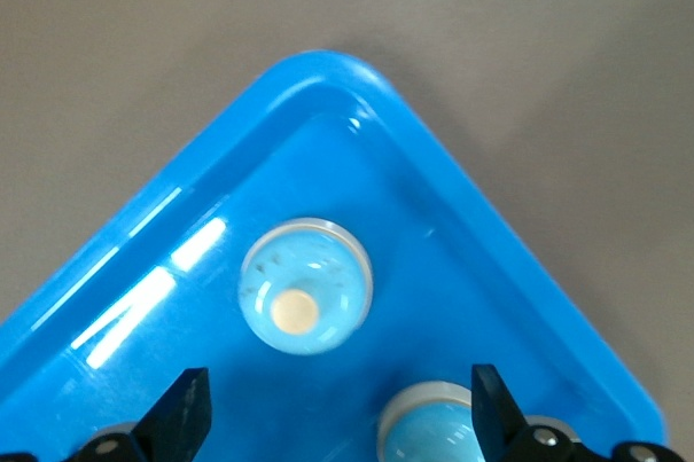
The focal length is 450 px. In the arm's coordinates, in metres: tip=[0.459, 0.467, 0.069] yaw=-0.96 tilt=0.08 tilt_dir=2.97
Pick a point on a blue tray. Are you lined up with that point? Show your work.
Blue tray: pixel (319, 141)
Going straight down, the gripper lands at: (349, 329)
Offset right in the image ≈ -0.016 m
Offset up in the image ≈ 0.084 m
Image right, in the arm's axes = (cos(yaw), sin(yaw)) = (cos(-0.96), sin(-0.96)) = (0.574, -0.819)
Image up, in the arm's axes = (-sin(yaw), cos(yaw)) = (0.819, 0.574)
Move = offset right × image right + offset up × image up = -0.016 × (0.574, -0.819) + 0.084 × (0.819, 0.574) = (0.060, 0.061) m
Goal = tip + move = (0.459, 0.467) + (0.060, 0.061) = (0.519, 0.528) m
Length of the move = √(0.060² + 0.061²) = 0.086 m
Lined up (within 0.02 m)? 0.086 ≥ 0.02, so no
